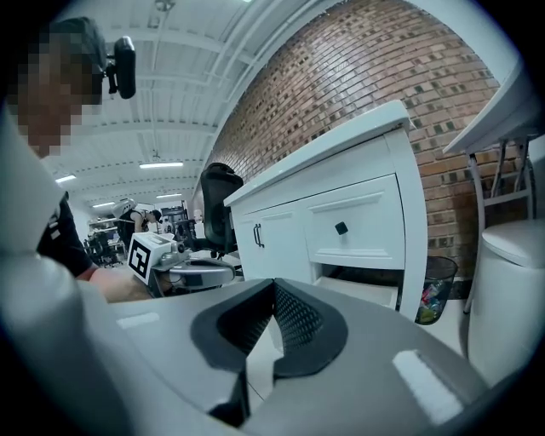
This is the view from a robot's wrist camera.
Range to the spot at [263, 184]?
52.7 cm

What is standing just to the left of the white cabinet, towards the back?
It is a black office chair.

Depth comparison between the point @ [367, 291] and the spot at [223, 144]: which is farther?
the spot at [223, 144]

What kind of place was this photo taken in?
It is a large indoor workspace with a white ceiling and bright strip lights.

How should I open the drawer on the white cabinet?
Grip the black knob and pull gently.

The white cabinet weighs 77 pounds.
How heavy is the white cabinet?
77 pounds

